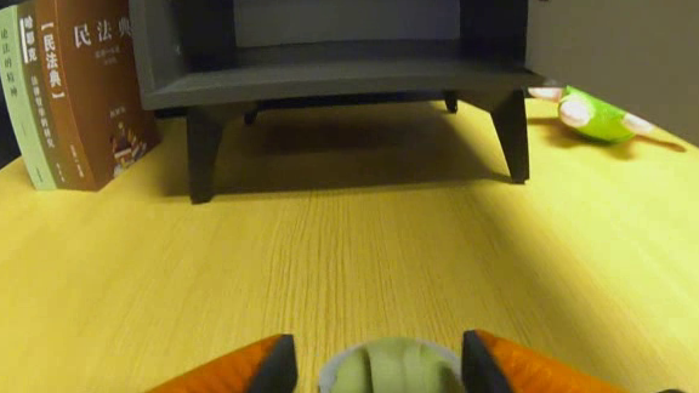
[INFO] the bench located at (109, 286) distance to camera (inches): 10.0
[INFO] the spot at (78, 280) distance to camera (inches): 10.1
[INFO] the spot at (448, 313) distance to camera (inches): 9.1
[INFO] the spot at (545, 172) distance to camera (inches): 15.2
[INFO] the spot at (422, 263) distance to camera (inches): 10.9
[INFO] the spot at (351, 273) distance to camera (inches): 10.7
